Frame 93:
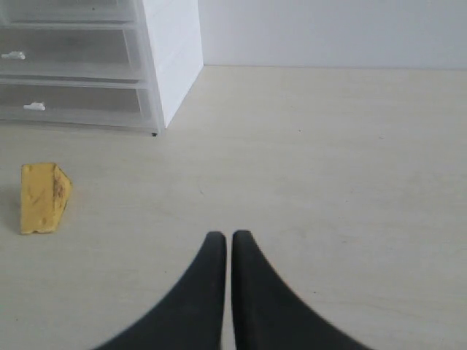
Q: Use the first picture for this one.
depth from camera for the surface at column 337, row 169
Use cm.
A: 41.6 cm from the camera.
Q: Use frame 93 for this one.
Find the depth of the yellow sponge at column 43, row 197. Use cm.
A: The camera is 36.6 cm from the yellow sponge at column 43, row 197.
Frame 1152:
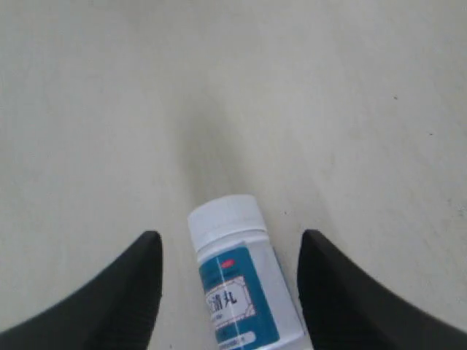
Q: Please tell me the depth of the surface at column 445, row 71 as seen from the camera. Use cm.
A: 21.7 cm.
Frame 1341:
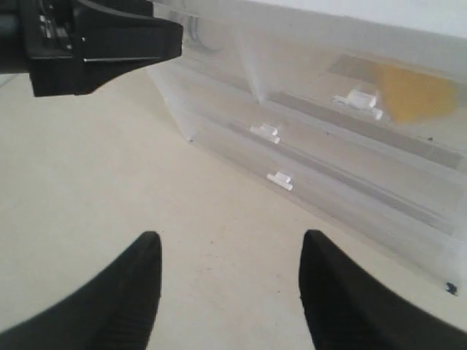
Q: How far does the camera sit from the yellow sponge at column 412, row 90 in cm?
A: 18.9 cm.
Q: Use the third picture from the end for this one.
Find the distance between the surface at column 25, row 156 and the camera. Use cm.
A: I'd say 47.1 cm.
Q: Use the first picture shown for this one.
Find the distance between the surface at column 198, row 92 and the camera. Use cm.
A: 59.8 cm from the camera.
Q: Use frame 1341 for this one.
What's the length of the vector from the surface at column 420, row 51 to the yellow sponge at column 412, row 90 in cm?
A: They're about 3.9 cm apart.
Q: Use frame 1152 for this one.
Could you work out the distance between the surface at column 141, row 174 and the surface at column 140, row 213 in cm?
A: It comes to 2.5 cm.
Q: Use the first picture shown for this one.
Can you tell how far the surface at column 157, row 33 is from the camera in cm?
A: Looks like 45.8 cm.
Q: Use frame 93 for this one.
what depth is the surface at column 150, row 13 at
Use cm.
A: It's about 43.4 cm away.
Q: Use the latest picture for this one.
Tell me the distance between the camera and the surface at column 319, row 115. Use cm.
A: I'd estimate 25.8 cm.
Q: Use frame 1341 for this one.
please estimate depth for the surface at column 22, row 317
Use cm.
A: The depth is 40.2 cm.
